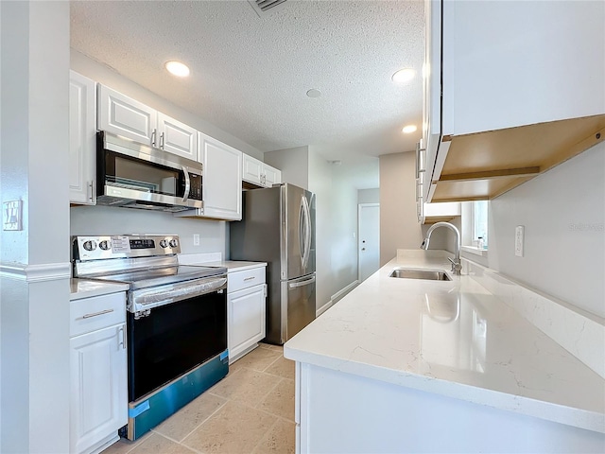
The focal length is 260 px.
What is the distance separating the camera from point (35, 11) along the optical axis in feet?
3.38

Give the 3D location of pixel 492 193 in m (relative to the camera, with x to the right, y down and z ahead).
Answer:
(0.95, -0.17, 1.32)

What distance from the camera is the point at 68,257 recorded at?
1.13 metres

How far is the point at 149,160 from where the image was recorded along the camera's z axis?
5.94ft

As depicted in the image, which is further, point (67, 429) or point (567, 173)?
point (67, 429)

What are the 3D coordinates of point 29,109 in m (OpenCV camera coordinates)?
(-1.06, -0.46, 1.02)

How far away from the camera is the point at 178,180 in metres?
2.03

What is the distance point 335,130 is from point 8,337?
2.90m

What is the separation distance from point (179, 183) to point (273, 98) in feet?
3.52

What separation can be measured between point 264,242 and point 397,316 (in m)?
2.00

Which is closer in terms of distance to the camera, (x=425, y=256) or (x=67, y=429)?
(x=67, y=429)

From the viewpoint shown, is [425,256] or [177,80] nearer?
[177,80]

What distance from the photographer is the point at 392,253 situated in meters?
3.67

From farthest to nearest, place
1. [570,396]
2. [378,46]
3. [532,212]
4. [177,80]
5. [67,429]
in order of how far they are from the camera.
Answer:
[177,80], [378,46], [67,429], [532,212], [570,396]

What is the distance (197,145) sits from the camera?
7.32ft

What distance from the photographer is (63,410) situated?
3.69 ft

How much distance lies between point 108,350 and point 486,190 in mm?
2043

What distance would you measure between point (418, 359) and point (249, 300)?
2052 mm

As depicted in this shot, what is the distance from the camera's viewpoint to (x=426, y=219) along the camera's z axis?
2879mm

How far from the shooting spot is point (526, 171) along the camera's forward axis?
34.9 inches

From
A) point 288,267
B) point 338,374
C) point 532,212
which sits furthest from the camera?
point 288,267

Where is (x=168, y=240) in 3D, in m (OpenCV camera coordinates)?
(-1.14, 0.12, 2.23)

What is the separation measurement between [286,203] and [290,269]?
692 mm
